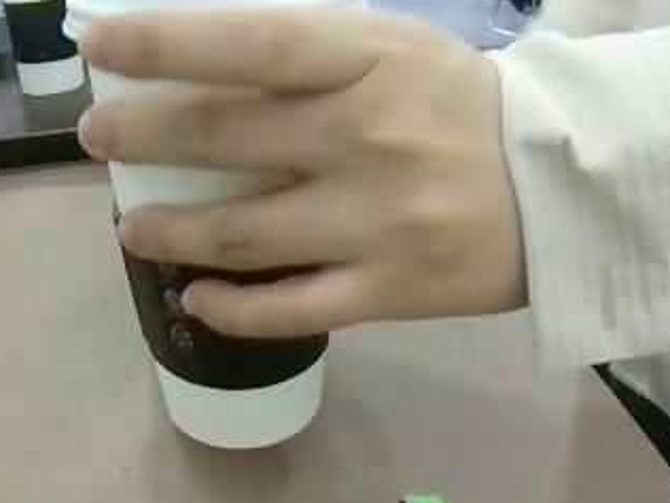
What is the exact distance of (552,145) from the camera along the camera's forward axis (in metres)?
0.202

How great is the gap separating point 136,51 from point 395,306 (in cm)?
9.8

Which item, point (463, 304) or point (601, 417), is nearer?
point (463, 304)

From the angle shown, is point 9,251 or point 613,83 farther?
point 9,251

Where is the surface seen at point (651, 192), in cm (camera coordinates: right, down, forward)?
(8.7, -1.7, 19.8)

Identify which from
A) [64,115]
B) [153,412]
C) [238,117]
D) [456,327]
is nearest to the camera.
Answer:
[238,117]

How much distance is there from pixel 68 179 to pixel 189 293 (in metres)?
0.339

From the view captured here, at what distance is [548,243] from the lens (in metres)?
0.207

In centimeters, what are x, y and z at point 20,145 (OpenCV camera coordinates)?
(-23.2, -8.0, 53.3)

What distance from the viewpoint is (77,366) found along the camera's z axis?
34.1 cm

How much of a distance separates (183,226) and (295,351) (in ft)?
0.239

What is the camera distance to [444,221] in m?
0.202

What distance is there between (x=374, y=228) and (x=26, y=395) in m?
0.201

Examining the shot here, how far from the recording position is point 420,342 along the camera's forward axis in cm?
36.3

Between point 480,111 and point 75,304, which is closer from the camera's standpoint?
point 480,111

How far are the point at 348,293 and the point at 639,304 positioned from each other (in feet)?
0.276

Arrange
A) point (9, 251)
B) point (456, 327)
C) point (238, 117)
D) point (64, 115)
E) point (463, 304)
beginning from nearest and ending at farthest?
point (238, 117) < point (463, 304) < point (456, 327) < point (9, 251) < point (64, 115)

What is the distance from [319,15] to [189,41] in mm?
33

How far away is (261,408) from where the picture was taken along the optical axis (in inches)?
10.65

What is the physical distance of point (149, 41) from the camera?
18.1 centimetres

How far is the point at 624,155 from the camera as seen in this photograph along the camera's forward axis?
0.197m

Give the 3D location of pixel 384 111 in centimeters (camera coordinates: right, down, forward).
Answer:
(1.3, -3.6, 19.5)

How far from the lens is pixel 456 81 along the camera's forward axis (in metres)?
0.202
